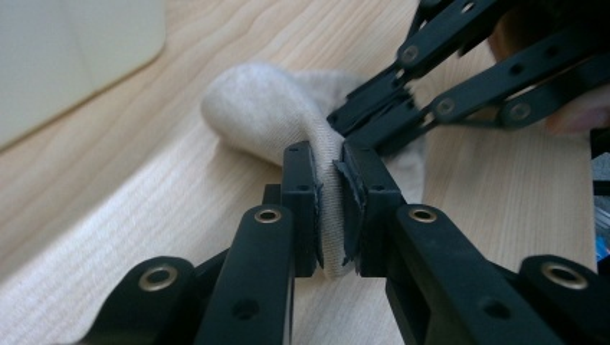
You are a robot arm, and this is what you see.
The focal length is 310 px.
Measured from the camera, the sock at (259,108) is 0.103 meters away.
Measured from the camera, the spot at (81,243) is 0.107 meters away.
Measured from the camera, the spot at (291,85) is 0.105 meters away.
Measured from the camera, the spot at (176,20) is 0.183 meters away.
